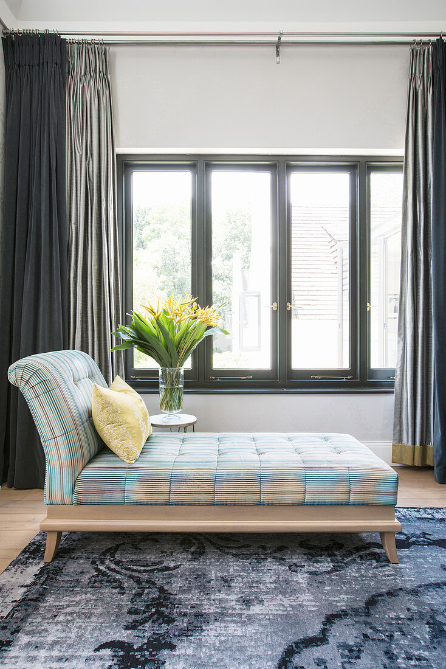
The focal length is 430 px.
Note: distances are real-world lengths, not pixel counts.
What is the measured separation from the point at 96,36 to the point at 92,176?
93cm

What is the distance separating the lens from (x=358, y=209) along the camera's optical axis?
3162 mm

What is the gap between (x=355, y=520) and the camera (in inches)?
70.9

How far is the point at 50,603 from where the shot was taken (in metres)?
1.52

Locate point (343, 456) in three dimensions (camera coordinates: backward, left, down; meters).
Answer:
(-1.93, -0.54, 0.54)

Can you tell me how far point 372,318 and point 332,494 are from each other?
173 cm

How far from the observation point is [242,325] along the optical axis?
125 inches

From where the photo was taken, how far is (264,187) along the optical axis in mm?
3180

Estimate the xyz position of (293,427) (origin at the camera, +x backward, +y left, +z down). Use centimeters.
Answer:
(-303, -50, 65)

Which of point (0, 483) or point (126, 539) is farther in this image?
point (0, 483)

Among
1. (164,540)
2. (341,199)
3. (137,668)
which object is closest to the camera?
(137,668)

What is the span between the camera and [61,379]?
1846 mm

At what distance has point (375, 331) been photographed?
3.19 meters

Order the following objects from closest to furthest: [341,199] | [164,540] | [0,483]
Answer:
[164,540], [0,483], [341,199]

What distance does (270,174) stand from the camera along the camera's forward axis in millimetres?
3168

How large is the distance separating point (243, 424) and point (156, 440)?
0.99m

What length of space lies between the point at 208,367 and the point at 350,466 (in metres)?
1.50

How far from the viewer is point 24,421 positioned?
106 inches

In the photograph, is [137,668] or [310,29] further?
[310,29]

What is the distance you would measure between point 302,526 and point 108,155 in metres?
2.55

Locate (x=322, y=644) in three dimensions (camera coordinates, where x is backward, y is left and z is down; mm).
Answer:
(-1329, -306, 953)

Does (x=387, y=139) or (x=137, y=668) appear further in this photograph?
(x=387, y=139)

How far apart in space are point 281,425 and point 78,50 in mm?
2892
